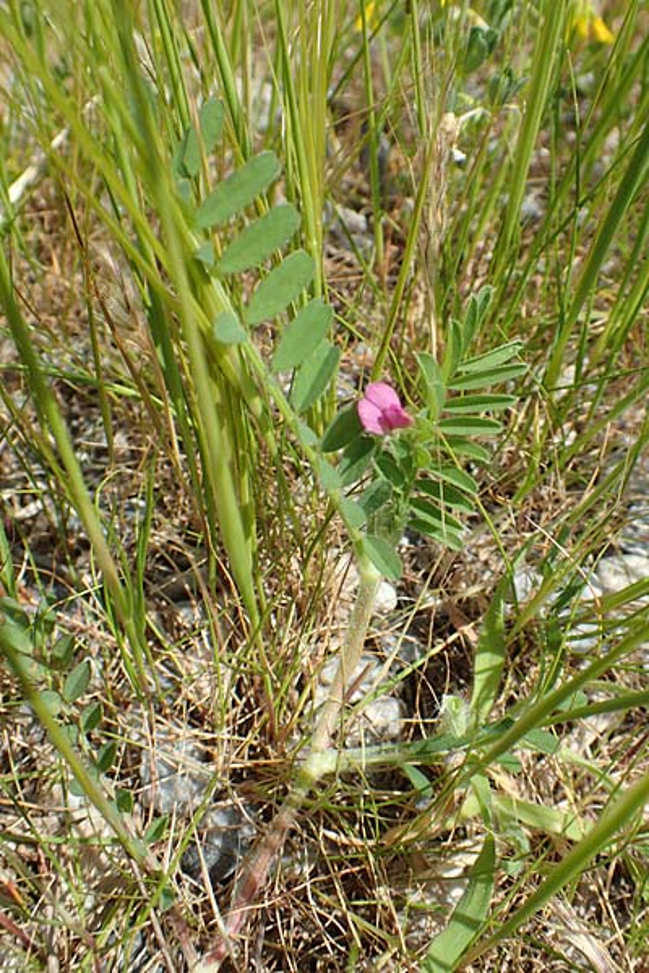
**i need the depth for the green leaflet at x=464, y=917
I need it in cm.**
31.2 cm

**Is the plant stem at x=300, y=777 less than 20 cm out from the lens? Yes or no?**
no

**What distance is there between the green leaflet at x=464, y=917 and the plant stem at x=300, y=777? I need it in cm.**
4.4 cm

